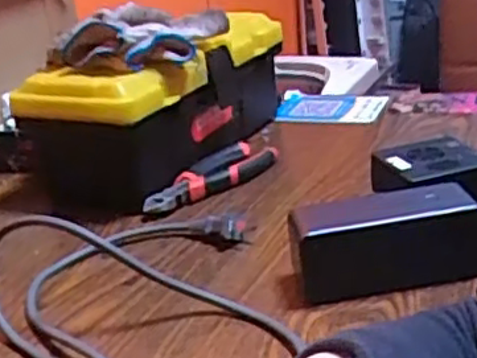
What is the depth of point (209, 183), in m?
0.705
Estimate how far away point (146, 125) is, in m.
0.709
